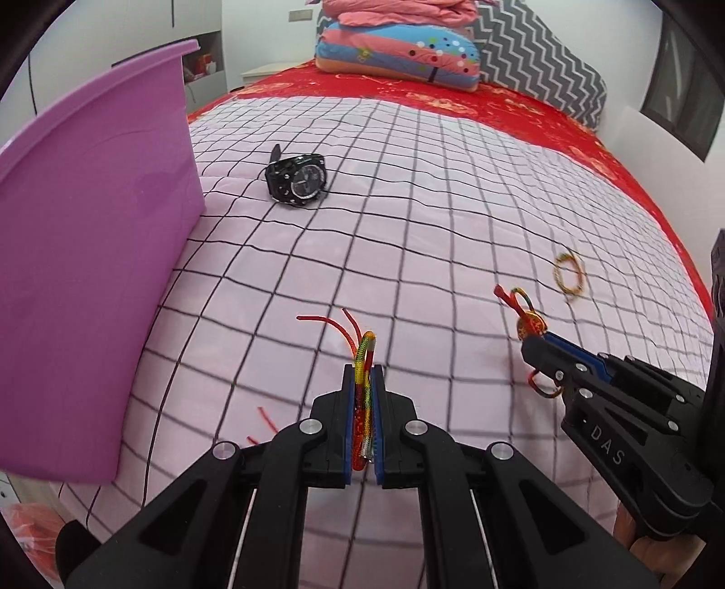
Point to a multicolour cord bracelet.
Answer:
[362, 389]

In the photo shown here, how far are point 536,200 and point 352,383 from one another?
40.0 centimetres

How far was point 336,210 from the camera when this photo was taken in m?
0.271

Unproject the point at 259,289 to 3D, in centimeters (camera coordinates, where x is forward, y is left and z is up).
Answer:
(20.5, 8.0, 1.1)

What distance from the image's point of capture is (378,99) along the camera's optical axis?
57.4 cm

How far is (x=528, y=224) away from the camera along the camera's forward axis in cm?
29.3

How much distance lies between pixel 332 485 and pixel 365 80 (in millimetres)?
1066

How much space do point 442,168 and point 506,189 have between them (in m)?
0.101

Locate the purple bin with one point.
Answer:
(90,253)

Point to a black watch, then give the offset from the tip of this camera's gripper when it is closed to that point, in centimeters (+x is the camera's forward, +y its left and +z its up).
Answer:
[296, 180], offset (12.4, 6.7, 15.8)

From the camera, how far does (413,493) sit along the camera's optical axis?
136 millimetres

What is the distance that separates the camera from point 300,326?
0.631 ft

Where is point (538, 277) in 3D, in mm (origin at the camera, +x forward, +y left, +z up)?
(244, -179, 26)

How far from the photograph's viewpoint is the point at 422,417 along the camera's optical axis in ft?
0.539

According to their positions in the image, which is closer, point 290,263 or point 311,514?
point 311,514

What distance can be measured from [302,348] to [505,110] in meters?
1.077

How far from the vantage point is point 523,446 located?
150mm

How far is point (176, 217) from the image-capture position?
0.653 feet

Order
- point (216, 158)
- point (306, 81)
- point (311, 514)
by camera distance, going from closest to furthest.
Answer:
point (311, 514) → point (216, 158) → point (306, 81)

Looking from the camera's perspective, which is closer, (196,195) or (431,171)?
(196,195)
